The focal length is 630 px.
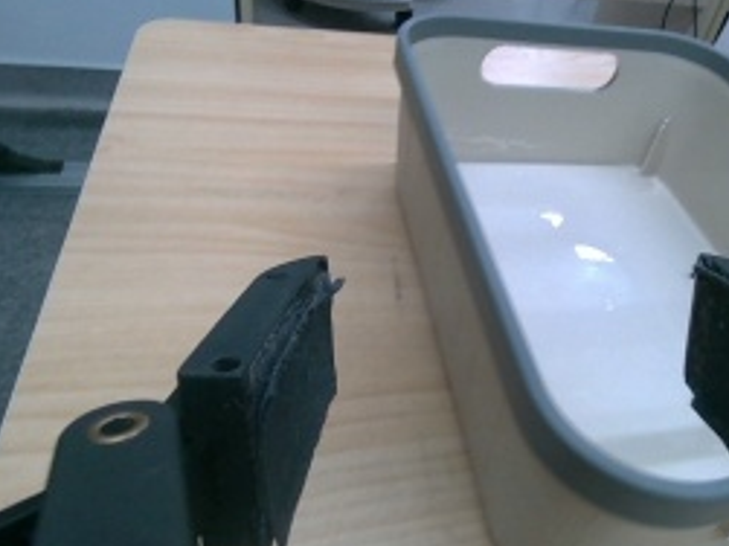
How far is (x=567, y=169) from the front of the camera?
38.1 cm

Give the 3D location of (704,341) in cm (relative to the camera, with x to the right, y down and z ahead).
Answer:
(5.2, 1.1, 9.1)

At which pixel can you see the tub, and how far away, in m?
(646,236), 0.340 m

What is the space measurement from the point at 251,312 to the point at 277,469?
0.79 inches

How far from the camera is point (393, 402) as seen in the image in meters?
0.254

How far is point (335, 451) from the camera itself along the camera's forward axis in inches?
9.35

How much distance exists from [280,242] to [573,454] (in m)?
0.205

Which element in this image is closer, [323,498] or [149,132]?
[323,498]

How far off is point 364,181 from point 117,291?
0.142 meters

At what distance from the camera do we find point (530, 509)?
0.179 m

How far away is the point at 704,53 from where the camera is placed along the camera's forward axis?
0.333m

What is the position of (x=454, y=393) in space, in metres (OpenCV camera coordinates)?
(0.037, 0.048, 0.252)

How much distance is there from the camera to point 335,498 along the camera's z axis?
8.84 inches

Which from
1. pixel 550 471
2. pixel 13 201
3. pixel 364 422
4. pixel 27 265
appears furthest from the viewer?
pixel 13 201

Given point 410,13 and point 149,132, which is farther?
point 410,13

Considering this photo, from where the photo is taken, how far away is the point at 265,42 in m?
0.475

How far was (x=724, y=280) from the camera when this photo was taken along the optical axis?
8.5 cm

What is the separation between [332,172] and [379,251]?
68 mm
